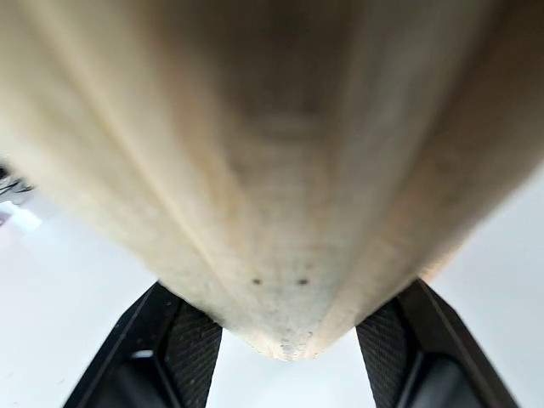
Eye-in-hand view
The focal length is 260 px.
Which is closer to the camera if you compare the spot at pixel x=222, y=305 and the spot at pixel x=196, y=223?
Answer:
spot at pixel x=196, y=223
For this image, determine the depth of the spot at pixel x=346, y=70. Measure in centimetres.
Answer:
3
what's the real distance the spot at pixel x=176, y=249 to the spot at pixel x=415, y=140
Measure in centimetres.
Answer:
5
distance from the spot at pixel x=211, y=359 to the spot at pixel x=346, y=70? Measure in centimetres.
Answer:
8
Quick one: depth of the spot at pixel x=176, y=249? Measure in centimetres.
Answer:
5
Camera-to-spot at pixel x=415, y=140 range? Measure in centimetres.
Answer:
4
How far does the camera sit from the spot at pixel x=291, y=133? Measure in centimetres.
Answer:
3
